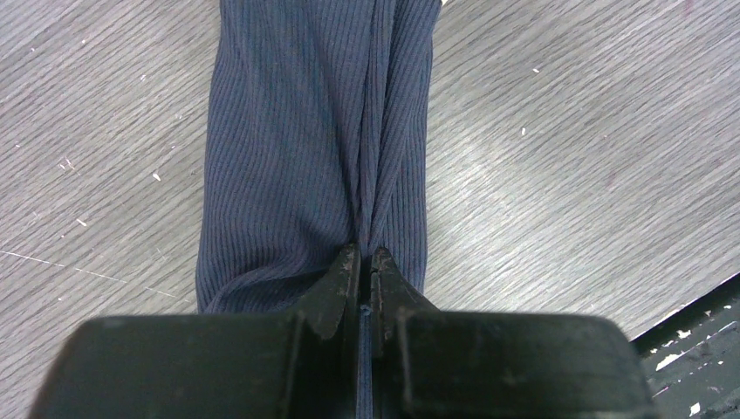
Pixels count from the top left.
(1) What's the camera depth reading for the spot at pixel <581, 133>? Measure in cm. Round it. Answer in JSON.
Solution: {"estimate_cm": 15}
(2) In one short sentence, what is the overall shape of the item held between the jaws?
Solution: It is a long, roughly rectangular strip that is gathered into folds where it is pinched.
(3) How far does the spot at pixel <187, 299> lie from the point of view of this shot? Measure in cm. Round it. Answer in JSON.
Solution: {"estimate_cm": 15}
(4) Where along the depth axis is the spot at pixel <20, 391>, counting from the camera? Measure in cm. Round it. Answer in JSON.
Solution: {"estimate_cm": 15}
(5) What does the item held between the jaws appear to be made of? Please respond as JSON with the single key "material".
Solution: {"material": "ribbed fabric"}
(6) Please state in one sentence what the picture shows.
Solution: A black gripper is pinching a piece of dark blue ribbed fabric above a grey surface with a wood-grain pattern.
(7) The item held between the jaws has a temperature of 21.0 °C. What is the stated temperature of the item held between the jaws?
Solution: 21.0 °C
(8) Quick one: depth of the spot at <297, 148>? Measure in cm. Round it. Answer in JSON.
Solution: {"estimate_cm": 14}
